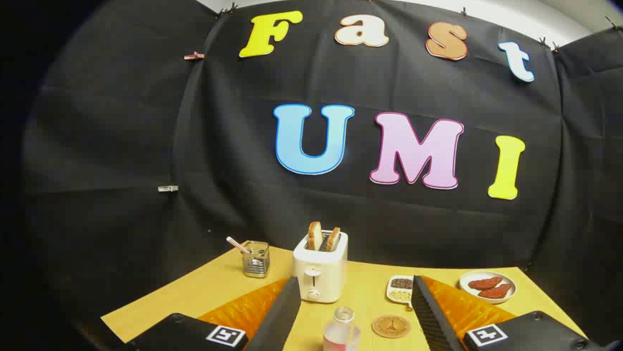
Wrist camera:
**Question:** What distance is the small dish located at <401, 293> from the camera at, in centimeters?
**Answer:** 52.8 centimeters.

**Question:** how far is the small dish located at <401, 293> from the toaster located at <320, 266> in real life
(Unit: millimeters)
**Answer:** 255 millimeters.

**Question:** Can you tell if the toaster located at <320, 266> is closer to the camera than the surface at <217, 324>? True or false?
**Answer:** False.

